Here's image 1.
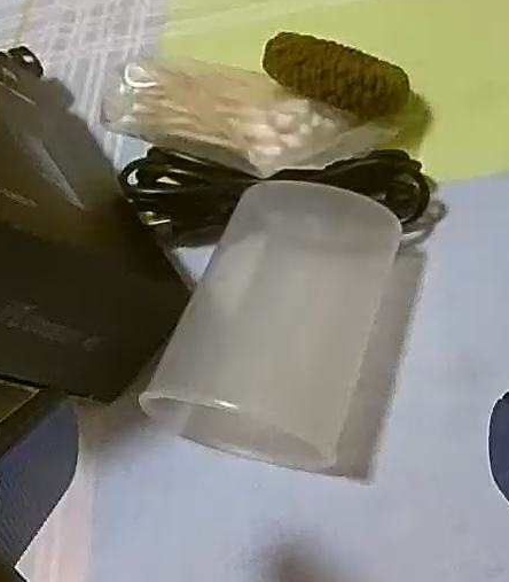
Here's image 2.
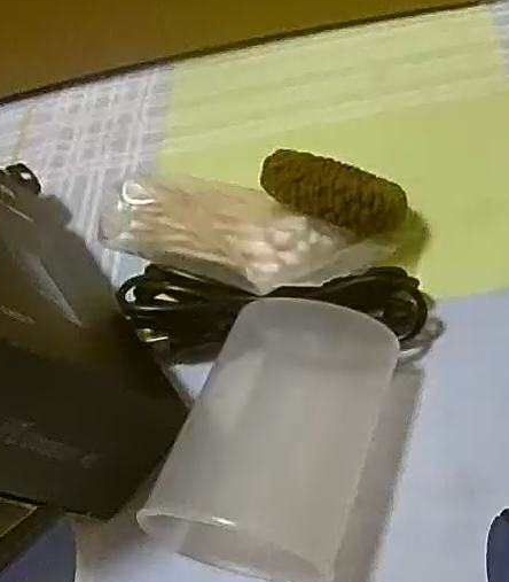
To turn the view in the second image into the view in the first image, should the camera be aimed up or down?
down
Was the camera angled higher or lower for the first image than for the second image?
lower
